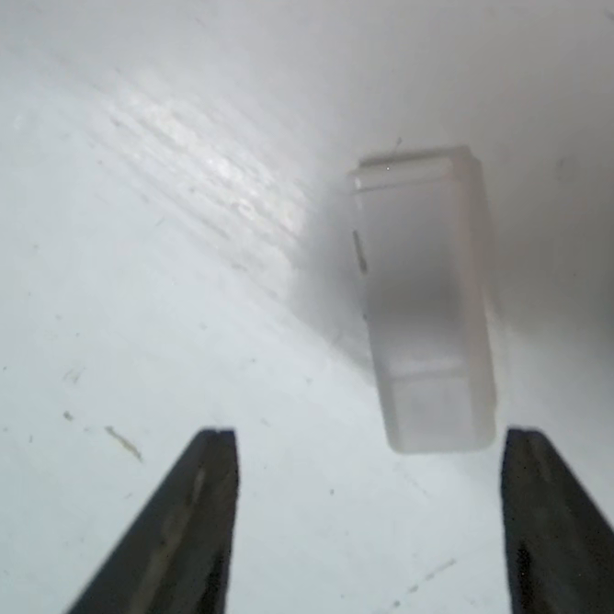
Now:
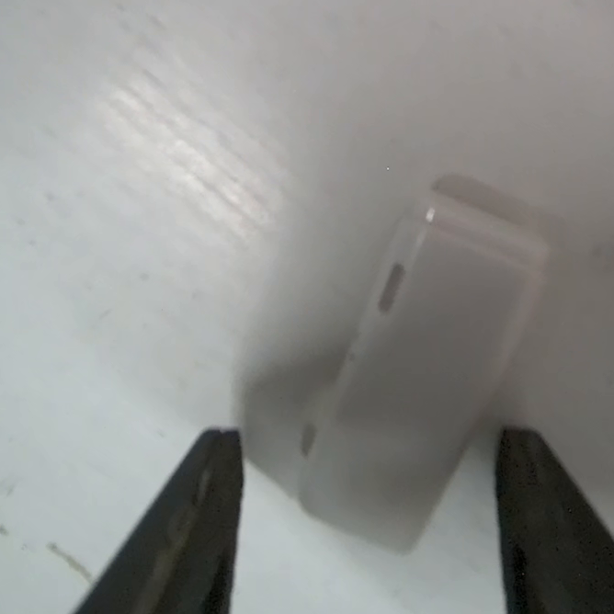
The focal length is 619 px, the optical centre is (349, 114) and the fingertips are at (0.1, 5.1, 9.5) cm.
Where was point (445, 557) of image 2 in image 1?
[436, 452]
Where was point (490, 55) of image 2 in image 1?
[471, 2]
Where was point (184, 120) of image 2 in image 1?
[227, 61]
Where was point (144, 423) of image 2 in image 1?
[188, 317]
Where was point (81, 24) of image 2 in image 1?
out of view
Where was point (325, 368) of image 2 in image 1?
[340, 266]
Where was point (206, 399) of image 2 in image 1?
[241, 296]
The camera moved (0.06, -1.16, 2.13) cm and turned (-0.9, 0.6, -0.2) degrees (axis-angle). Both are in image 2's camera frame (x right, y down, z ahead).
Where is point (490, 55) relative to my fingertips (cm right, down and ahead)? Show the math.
Same point in image 1: (471, 2)
Lens distortion: small, but non-square pixels can throw off triangulation
Depth ≈ 8.1 cm
Right of the camera = (x − centre x) × depth / focal length = (490 − 349) × 8.1 / 619 = 1.8 cm
Down from the camera = (y − centre y) × depth / focal length = (55 − 114) × 8.1 / 619 = -0.8 cm
From the fingertips = (right, down, depth) − fingertips = (1.8, -0.8, 8.1) − (0.1, 5.1, 9.5) = (1.7, -5.9, -1.4) cm
Between the fingers? no
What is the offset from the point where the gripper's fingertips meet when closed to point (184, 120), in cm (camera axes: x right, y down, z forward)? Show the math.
Same point in image 1: (227, 61)
Lens distortion: small
With the camera's turn undone = (227, 61) rotated by (0.9, -0.6, 0.2) degrees = (220, 51)
Parallax in y = 51 − 120 = -69 px
Pixels from centre = 51 − 114 = -63 px
Depth = (focal length × move down − pixels from centre × move ahead) / parallax = (619 × (-1.16) − (-63) × 2.13) / (-69) = (-718.04 − (-134.19)) / (-69) = -583.85 / (-69) = 8.5 cm
Right of the camera = (x − centre x) × depth / focal length = (184 − 349) × 8.5 / 619 = -2.3 cm
Down from the camera = (y − centre y) × depth / focal length = (120 − 114) × 8.5 / 619 = 0.1 cm
From the fingertips = (right, down, depth) − fingertips = (-2.3, 0.1, 8.5) − (0.1, 5.1, 9.5) = (-2.4, -5.0, -1.0) cm
Between the fingers? no
